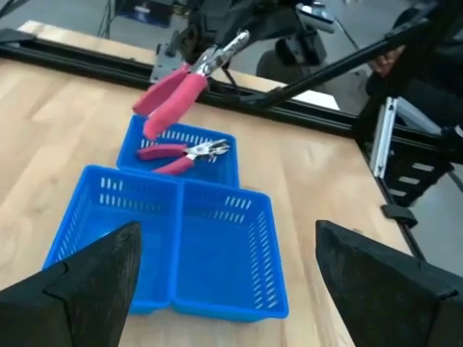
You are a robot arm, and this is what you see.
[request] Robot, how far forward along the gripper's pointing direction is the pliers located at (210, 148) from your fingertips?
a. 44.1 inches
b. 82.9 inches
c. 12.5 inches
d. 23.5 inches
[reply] c. 12.5 inches
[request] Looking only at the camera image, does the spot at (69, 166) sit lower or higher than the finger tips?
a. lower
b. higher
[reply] b. higher
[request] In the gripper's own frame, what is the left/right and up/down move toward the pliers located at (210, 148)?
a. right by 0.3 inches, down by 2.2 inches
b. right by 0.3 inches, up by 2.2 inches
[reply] a. right by 0.3 inches, down by 2.2 inches
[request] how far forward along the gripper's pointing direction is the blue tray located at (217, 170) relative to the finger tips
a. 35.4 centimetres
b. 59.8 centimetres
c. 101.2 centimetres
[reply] a. 35.4 centimetres
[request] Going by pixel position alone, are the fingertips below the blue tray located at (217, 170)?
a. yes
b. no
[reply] a. yes
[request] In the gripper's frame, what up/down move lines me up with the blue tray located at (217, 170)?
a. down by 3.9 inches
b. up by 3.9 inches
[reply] a. down by 3.9 inches
